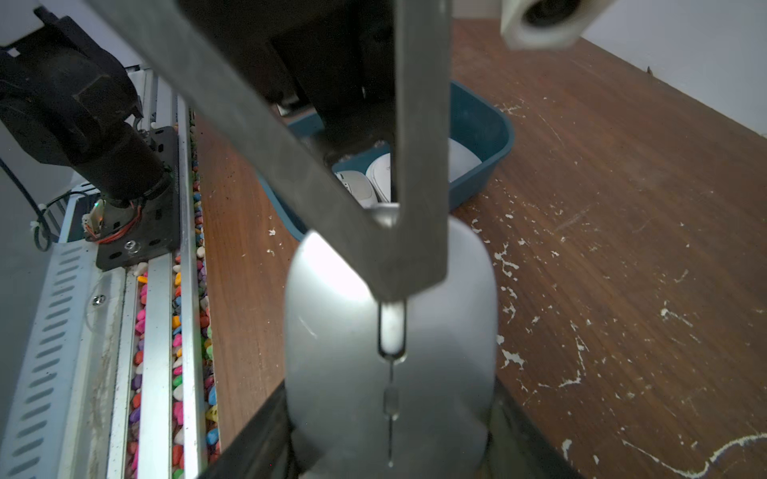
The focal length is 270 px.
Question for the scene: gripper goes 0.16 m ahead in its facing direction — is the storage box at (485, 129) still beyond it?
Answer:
yes
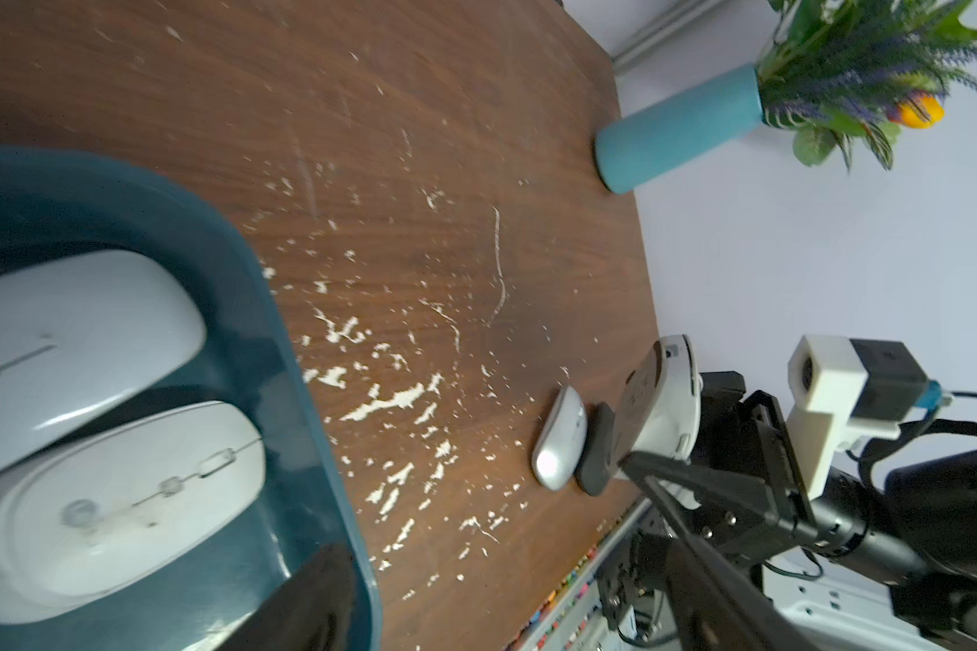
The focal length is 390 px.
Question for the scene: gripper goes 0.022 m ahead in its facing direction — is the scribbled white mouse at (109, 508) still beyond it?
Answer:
yes
